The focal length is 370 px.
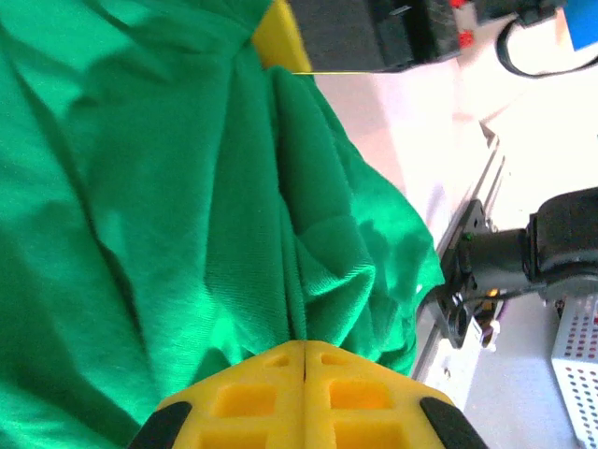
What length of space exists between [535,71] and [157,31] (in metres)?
0.588

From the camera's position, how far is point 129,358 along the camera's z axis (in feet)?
0.415

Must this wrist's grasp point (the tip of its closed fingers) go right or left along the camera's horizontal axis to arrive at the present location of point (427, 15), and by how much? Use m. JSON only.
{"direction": "right", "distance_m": 0.049}

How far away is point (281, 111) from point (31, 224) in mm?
103

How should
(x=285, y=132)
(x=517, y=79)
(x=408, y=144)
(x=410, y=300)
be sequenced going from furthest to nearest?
(x=517, y=79)
(x=408, y=144)
(x=410, y=300)
(x=285, y=132)

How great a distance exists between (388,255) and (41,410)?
178mm

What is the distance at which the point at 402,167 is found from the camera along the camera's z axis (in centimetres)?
34.7

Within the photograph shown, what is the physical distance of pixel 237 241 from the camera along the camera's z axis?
0.124m

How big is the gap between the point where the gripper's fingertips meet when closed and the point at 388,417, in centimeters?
3.7

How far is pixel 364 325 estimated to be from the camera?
0.155m

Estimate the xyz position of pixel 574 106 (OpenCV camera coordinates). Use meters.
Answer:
(0.407, -0.174, 0.538)

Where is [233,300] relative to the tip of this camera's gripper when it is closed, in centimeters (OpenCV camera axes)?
(-2.3, -1.0, 2.4)

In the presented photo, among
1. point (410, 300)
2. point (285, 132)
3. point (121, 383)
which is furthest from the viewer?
point (410, 300)

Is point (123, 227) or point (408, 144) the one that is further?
point (408, 144)

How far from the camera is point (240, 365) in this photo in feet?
0.254

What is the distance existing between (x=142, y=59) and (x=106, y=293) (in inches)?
3.59

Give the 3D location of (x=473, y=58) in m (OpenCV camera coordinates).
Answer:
(0.275, -0.261, 0.576)

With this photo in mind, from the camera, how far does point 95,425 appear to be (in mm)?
121

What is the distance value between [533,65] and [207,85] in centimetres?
58.1

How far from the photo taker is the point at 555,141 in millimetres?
575

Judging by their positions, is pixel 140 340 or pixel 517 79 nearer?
pixel 140 340

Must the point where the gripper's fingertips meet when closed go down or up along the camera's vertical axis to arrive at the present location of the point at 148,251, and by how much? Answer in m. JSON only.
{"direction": "up", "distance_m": 0.026}

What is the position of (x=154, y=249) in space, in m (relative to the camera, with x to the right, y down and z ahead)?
(-0.049, 0.009, 0.124)

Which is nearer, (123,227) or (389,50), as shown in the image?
(123,227)

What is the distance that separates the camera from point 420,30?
15.4 cm

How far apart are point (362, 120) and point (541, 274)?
0.695ft

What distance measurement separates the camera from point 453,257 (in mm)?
376
